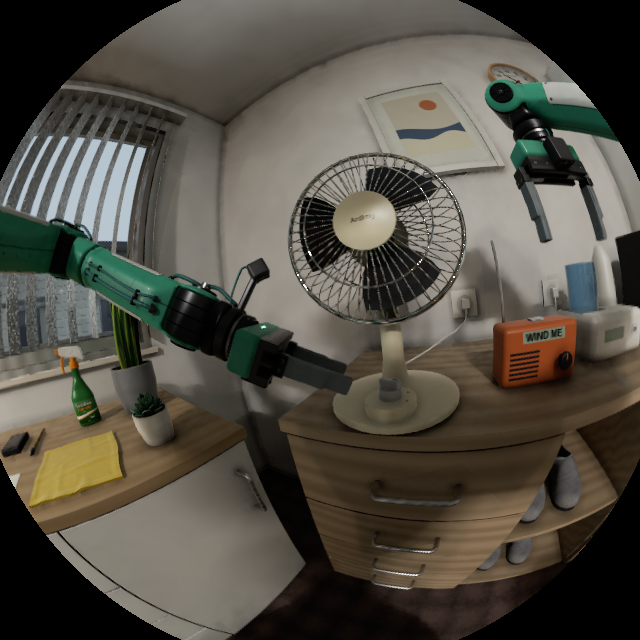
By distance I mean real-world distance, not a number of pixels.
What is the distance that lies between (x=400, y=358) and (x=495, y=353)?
17.9cm

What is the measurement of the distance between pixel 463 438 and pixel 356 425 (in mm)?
138

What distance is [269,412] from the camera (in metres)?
1.010

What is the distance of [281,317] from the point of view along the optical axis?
0.883 metres

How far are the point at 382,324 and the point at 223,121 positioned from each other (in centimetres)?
180.0

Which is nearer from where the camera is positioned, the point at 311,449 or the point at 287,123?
the point at 311,449

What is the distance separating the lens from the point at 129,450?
22.8 centimetres

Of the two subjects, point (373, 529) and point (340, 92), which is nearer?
point (373, 529)

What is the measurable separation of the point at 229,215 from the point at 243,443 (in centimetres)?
110.4

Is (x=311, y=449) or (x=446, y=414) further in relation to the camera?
(x=311, y=449)

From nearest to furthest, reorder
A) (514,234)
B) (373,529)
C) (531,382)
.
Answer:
1. (531,382)
2. (373,529)
3. (514,234)

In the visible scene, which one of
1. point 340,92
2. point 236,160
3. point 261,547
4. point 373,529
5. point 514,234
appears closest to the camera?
point 373,529

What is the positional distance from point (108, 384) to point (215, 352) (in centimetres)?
76.2

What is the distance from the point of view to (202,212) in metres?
0.933

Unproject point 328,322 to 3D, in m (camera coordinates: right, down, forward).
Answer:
(0.031, 0.009, 0.776)

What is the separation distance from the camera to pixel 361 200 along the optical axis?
0.225 meters

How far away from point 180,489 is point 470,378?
1.793 feet

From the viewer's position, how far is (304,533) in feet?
1.939

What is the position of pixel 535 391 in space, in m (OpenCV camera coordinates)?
(0.325, 0.108, 0.183)

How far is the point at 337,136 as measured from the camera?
0.643 meters

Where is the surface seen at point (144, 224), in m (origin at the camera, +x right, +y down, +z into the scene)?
(-0.822, -0.447, 0.668)

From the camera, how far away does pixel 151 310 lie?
0.674ft

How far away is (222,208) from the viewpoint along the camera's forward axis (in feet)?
3.353
